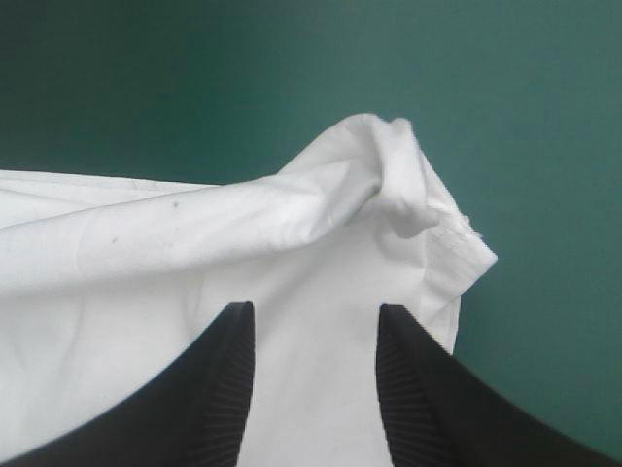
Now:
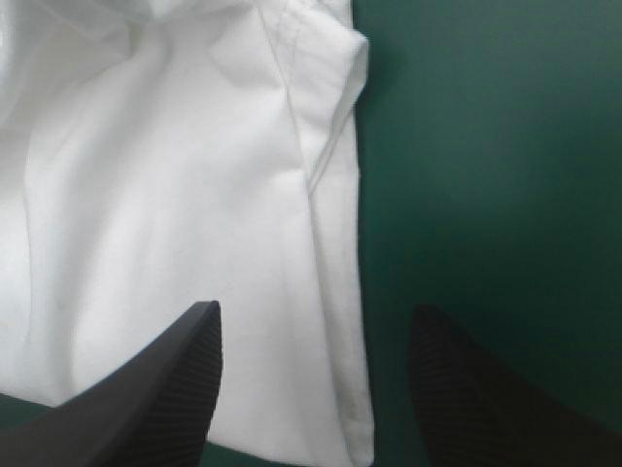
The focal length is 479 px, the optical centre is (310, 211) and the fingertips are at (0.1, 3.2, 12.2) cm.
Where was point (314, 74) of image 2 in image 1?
[458, 268]
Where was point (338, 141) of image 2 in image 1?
[447, 307]
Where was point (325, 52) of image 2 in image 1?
[472, 259]
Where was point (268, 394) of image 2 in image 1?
out of view
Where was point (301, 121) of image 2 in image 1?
[428, 289]
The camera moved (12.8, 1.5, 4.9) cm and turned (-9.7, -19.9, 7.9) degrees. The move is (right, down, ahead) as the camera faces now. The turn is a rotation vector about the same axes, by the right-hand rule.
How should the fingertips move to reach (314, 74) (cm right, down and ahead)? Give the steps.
In image 1: (458, 268)
Lens distortion: small
Without the rotation = (458, 268) rotated by (9.7, 19.9, -7.9) degrees = (673, 151)
Disparity in x = 673 − 314 = 359 px
Pixels from centre = 673 − 310 = 363 px
Depth = (focal length × move right − pixels from centre × move ahead) ÷ disparity = (479 × 12.8 − 363 × 4.9) ÷ 359 = (6131.2 − 1778.7) ÷ 359 = 4352.5 ÷ 359 = 12.1 cm
Right of the camera = (x − centre x) × depth ÷ focal length = (314 − 310) × 12.1 ÷ 479 = 0.1 cm
Down from the camera = (y − centre y) × depth ÷ focal length = (74 − 211) × 12.1 ÷ 479 = -3.5 cm
Offset = (right, down, depth) − fingertips = (0.1, -3.5, 12.1) − (0.1, 3.2, 12.2) = (0.0, -6.7, -0.1) cm
Between the fingers? no
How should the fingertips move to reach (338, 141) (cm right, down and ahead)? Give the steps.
In image 1: (447, 307)
Lens distortion: small
Without the rotation = (447, 307) rotated by (9.7, 19.9, -7.9) degrees = (660, 198)
Disparity in x = 660 − 338 = 322 px
Pixels from centre = 660 − 310 = 350 px
Depth = (focal length × move right − pixels from centre × move ahead) ÷ disparity = (479 × 12.8 − 350 × 4.9) ÷ 322 = (6131.2 − 1715) ÷ 322 = 4416.2 ÷ 322 = 13.7 cm
Right of the camera = (x − centre x) × depth ÷ focal length = (338 − 310) × 13.7 ÷ 479 = 0.8 cm
Down from the camera = (y − centre y) × depth ÷ focal length = (141 − 211) × 13.7 ÷ 479 = -2.0 cm
Offset = (right, down, depth) − fingertips = (0.8, -2.0, 13.7) − (0.1, 3.2, 12.2) = (0.7, -5.2, 1.5) cm
Between the fingers? no
